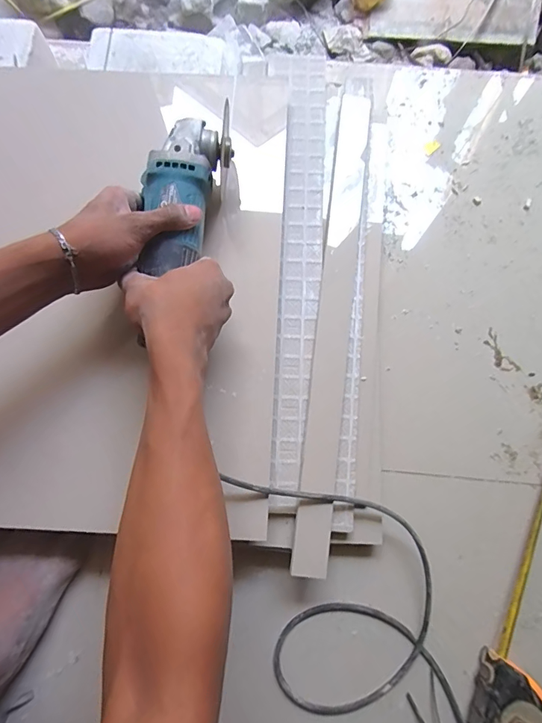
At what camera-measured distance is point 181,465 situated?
0.30 meters

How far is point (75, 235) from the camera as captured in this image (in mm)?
366

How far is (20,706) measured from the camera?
468 millimetres

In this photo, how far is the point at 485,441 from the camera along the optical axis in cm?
52.8

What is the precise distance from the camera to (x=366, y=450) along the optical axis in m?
0.51

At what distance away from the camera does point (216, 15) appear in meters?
0.75

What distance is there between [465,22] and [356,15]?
0.612 ft

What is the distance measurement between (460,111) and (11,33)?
62.4 centimetres

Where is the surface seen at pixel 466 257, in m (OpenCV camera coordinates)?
(0.268, -0.143, 0.573)

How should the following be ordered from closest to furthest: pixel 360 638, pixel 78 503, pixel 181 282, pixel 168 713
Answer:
pixel 168 713 < pixel 181 282 < pixel 78 503 < pixel 360 638

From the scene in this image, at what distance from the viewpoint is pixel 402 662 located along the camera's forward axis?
0.47 m

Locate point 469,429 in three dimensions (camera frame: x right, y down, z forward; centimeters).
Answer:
(25.4, 8.7, 53.2)

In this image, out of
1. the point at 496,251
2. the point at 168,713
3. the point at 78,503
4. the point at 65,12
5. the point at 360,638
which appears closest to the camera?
the point at 168,713

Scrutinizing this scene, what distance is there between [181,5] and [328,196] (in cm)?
51.6

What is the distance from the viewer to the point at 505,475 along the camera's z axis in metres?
0.52

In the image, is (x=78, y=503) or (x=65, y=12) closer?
(x=78, y=503)

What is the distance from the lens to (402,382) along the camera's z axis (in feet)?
1.79

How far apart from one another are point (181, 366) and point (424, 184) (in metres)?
0.47

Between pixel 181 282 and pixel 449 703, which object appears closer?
pixel 181 282

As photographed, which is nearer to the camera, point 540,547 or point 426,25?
point 540,547

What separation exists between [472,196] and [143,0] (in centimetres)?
68.3

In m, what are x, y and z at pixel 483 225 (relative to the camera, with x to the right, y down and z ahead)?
(0.295, -0.189, 0.580)

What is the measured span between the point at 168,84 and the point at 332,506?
57.7 centimetres
